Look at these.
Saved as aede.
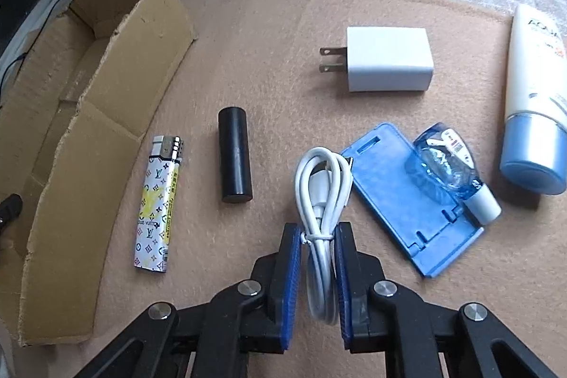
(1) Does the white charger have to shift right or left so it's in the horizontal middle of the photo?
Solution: Left
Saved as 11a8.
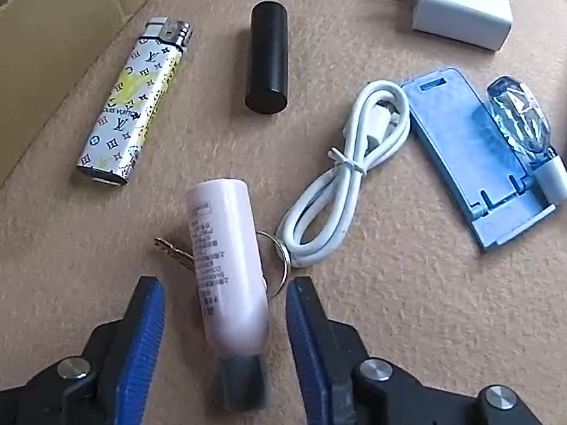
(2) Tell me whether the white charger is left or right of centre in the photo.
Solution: Right
